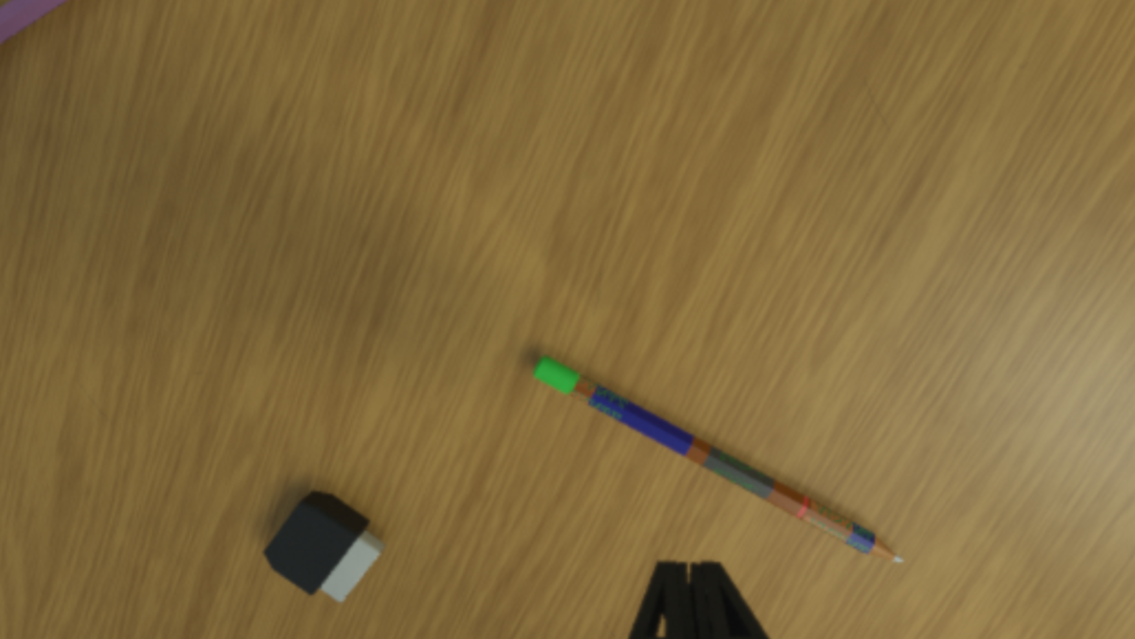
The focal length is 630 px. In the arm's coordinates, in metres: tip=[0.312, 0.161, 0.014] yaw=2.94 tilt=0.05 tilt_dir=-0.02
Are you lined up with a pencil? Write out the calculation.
Pencil: at (710, 457)
Spot straight below the gripper: (684, 445)
Gap right in the image: about 0.008 m
Gap up in the image: about -0.003 m
Image right, in the arm's axes = (cos(yaw), sin(yaw)) = (cos(2.94), sin(2.94)) = (-0.980, 0.200)
Image up, in the arm's axes = (-sin(yaw), cos(yaw)) = (-0.200, -0.980)
Move = gap right * image right + gap up * image up = 0.008 * (-0.980, 0.200) + (-0.003) * (-0.200, -0.980) = (-0.007, 0.005) m
Goal = tip + move = (0.312, 0.161) + (-0.007, 0.005) = (0.305, 0.166) m
Length of the move = sqrt((-0.007)^2 + 0.005^2) = 0.009 m
Lined up (within 0.02 m)? 0.009 < 0.02, so yes
